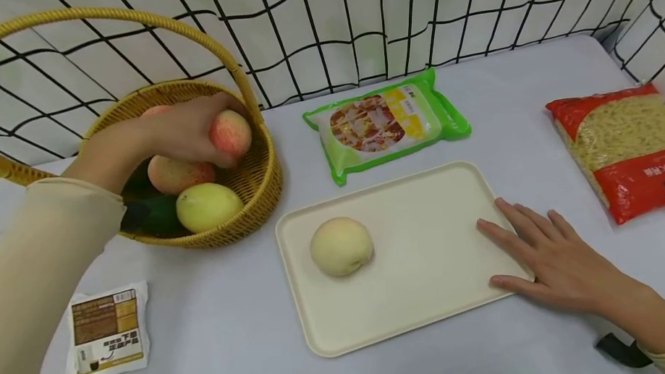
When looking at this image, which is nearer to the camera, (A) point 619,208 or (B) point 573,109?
(A) point 619,208

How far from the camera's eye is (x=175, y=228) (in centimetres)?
51.8

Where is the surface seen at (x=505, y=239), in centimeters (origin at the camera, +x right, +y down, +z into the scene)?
(22.1, 7.4, 42.1)

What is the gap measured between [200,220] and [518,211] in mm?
395

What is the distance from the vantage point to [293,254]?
0.469 metres

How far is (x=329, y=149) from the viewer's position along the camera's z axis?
52.2cm

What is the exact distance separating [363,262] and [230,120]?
10.04 inches

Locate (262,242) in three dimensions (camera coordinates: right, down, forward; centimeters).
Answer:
(-9.3, 8.4, 49.3)

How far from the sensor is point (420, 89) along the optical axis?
1.784 ft

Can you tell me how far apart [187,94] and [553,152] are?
0.548 meters

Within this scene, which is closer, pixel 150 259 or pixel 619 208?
pixel 619 208

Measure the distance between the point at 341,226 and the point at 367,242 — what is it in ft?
0.129

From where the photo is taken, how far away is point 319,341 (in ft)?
1.351

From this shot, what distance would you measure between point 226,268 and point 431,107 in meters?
0.381

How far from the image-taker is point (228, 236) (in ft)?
1.537

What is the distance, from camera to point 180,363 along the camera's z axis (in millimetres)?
432

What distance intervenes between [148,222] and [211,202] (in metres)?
0.113

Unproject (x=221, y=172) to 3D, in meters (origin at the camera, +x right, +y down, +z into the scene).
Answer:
(-0.154, -0.022, 0.534)

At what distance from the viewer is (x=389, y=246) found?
455 millimetres

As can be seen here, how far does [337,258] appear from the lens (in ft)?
1.346
